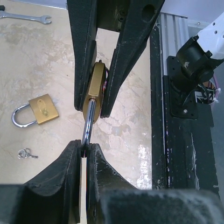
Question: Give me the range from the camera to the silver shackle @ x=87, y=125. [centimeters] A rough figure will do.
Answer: 13 centimetres

